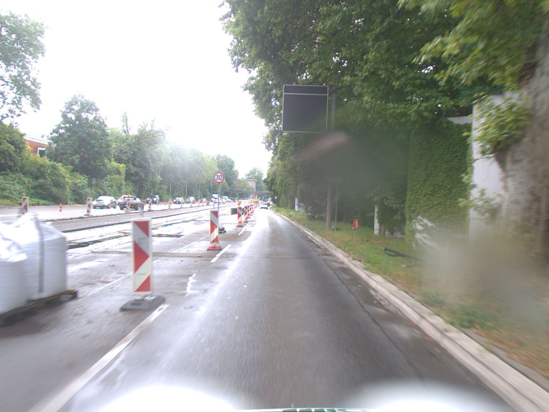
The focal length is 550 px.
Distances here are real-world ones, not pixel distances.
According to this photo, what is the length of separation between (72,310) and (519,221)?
6820 millimetres

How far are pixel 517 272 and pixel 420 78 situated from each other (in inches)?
440

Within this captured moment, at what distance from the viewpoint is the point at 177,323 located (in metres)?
7.02

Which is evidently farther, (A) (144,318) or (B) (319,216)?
(B) (319,216)

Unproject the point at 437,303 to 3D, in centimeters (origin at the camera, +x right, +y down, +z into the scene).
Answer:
(225, 128, 755)

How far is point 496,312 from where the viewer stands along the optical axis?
6.57 m

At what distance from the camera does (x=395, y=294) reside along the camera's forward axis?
8842 millimetres

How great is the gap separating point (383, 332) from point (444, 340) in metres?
0.73

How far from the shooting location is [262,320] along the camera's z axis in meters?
7.26

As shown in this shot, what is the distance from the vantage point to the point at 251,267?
527 inches

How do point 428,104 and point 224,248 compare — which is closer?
point 428,104

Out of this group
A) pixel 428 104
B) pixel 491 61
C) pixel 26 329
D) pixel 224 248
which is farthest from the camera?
pixel 224 248

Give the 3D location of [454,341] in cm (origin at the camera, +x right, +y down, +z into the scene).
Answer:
(196, 140, 596)

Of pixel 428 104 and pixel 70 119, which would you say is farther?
pixel 70 119

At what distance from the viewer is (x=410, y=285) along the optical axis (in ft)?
32.0

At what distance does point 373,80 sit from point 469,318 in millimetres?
14411

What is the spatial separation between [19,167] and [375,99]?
170ft

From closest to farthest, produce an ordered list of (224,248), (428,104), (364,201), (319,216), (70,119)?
(428,104) → (224,248) → (364,201) → (319,216) → (70,119)

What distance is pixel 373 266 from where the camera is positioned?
1203 centimetres

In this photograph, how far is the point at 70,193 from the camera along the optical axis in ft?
230

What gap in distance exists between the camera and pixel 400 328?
22.8 feet

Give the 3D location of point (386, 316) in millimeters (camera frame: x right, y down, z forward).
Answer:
(1566, 1471, 7672)

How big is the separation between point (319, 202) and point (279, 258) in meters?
25.8
